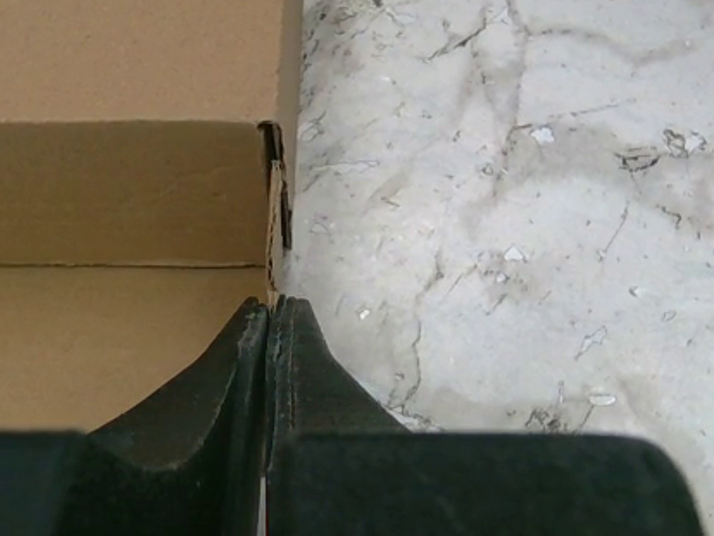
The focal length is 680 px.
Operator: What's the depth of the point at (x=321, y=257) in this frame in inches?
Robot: 8
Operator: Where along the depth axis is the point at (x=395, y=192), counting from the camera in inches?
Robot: 8
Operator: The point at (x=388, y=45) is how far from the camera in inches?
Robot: 9
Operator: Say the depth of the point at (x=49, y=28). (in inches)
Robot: 6
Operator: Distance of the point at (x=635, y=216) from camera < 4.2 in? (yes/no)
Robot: No
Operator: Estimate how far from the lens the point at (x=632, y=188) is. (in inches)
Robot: 8
